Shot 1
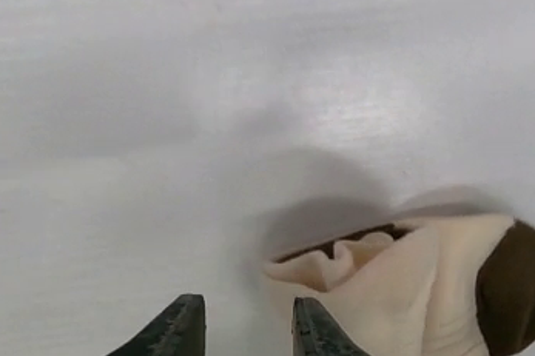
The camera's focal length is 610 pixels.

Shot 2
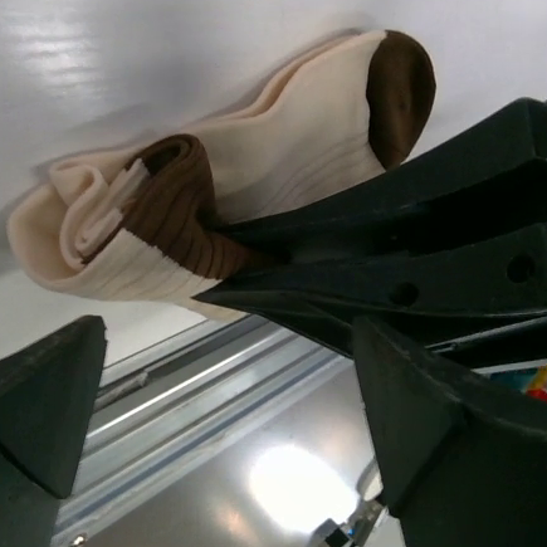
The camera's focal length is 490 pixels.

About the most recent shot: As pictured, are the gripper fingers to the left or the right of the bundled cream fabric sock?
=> right
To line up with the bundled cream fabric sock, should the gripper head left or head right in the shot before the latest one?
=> right
